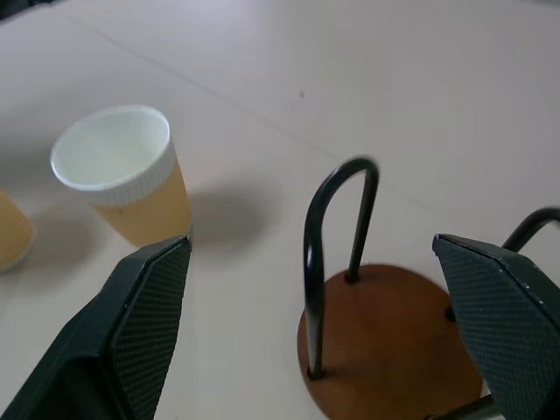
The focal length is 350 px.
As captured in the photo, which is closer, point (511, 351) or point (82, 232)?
point (511, 351)

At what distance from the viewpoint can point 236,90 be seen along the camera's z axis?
15.45 inches

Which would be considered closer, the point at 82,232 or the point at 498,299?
the point at 498,299

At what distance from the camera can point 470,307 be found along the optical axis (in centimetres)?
8.6

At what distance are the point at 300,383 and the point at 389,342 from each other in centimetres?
5.6

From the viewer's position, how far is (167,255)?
0.272 feet

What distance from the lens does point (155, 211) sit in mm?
231

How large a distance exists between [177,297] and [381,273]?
0.166 meters

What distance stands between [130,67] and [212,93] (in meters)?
0.144

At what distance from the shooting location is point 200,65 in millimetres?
438

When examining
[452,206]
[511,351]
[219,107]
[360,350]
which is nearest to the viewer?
[511,351]

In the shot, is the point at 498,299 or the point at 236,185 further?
the point at 236,185

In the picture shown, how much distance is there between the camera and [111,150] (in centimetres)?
24.6

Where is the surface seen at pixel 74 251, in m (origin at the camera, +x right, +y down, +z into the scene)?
(-0.160, 0.033, 0.275)

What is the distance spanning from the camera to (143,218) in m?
0.230

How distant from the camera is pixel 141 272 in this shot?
7.2 cm

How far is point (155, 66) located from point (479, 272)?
0.466 metres

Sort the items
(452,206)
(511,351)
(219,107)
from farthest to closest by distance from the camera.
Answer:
(219,107) > (452,206) > (511,351)

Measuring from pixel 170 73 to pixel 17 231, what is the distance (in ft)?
0.858

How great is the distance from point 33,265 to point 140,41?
1.220 ft

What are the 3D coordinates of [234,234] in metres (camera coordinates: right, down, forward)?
(-0.032, 0.020, 0.273)

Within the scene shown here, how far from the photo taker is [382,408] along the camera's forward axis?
0.177 metres

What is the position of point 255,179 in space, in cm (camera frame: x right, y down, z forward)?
(-1.7, -2.7, 30.5)
